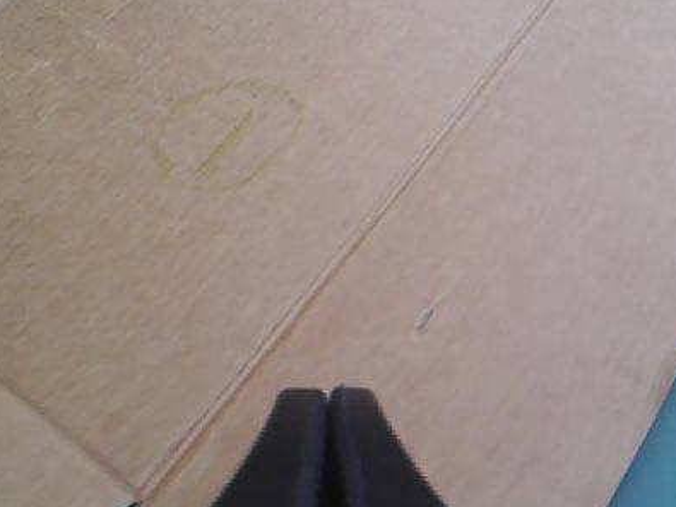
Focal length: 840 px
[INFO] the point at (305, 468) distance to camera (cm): 9.5
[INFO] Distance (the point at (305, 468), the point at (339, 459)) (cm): 0.5
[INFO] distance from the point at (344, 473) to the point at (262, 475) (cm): 0.9
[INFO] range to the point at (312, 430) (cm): 10.4
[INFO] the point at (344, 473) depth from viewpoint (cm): 9.5
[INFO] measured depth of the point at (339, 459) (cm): 9.8
